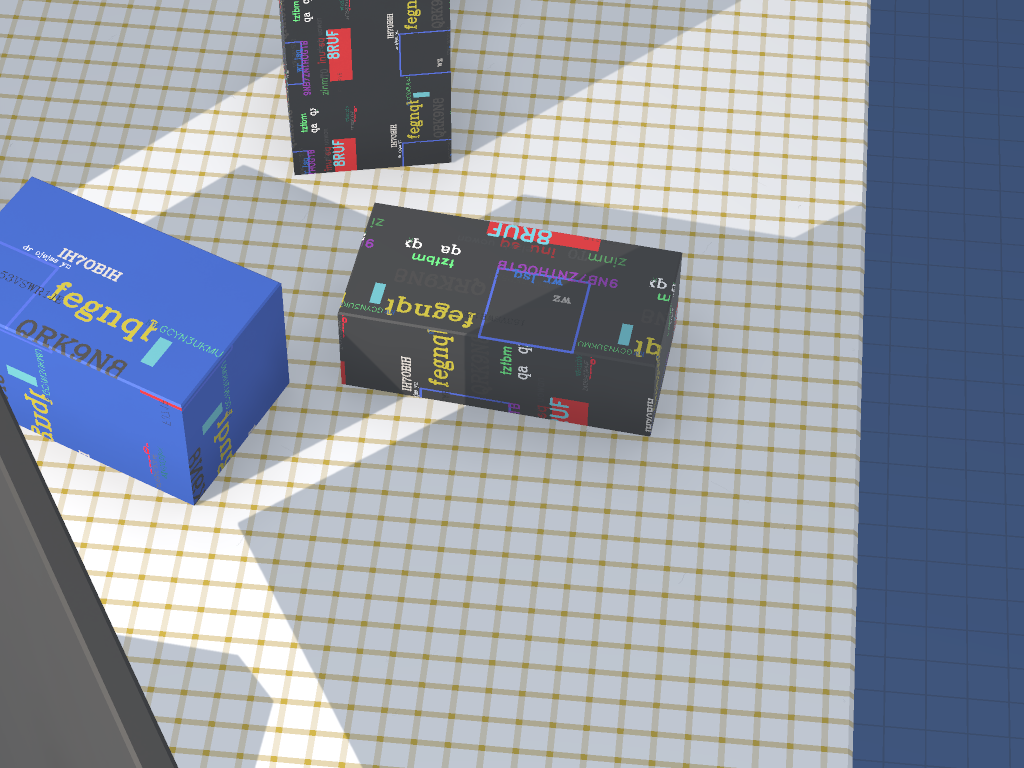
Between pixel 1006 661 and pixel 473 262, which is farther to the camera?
pixel 1006 661

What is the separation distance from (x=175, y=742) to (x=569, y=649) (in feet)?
0.52

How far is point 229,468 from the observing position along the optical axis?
45.97 inches

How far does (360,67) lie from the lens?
122.6 centimetres

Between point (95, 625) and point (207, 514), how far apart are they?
54.1cm

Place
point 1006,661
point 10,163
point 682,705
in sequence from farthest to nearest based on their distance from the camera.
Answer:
point 1006,661, point 10,163, point 682,705

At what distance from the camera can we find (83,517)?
1151mm

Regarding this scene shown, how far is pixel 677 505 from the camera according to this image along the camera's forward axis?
1.16 meters

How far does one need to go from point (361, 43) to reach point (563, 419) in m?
0.19

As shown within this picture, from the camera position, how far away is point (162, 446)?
1.13m

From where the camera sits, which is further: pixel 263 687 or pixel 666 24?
pixel 666 24

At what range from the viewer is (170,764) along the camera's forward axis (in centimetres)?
59.0

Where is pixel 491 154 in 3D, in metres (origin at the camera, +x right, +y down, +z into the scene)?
(-0.009, -0.105, 1.284)

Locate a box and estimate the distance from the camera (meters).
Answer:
[133, 341], 1.125 meters

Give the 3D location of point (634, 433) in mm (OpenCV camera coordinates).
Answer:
(52, 21, 1180)

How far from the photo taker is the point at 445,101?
1248 millimetres

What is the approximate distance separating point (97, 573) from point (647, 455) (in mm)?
233

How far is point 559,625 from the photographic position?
1119 mm
